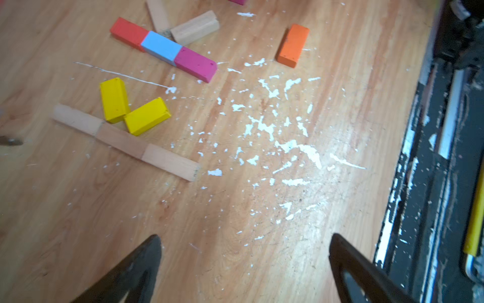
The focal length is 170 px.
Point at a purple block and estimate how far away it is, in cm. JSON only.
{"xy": [190, 61], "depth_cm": 25.9}
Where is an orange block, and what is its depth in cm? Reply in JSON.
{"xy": [293, 43], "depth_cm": 26.4}
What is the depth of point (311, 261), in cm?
21.5
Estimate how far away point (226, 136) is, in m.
0.249
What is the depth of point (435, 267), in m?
0.211
